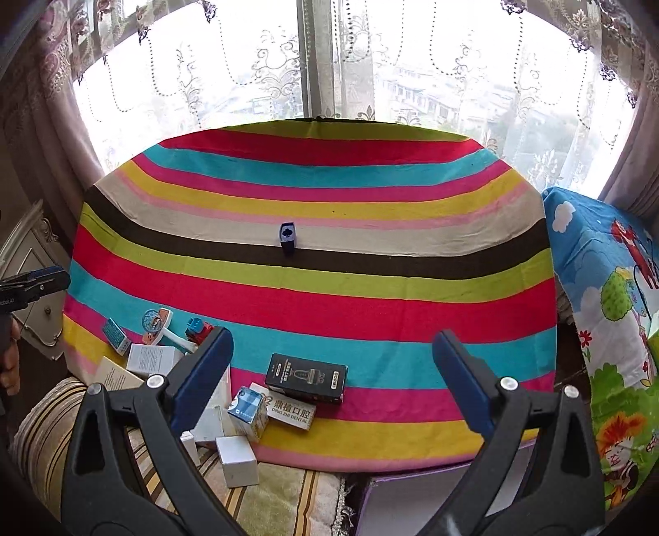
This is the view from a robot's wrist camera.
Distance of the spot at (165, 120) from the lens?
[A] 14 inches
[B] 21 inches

B

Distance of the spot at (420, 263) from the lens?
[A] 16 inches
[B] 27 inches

A

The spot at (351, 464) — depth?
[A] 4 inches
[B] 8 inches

B

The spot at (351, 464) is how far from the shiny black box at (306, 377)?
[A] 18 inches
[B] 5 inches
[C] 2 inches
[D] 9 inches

B

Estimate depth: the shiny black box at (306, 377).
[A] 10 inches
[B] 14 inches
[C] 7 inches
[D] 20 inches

A

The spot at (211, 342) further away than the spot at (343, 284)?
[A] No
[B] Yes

A

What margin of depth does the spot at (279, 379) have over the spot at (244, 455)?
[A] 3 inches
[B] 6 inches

A

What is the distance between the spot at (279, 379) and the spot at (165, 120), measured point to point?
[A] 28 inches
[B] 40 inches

A

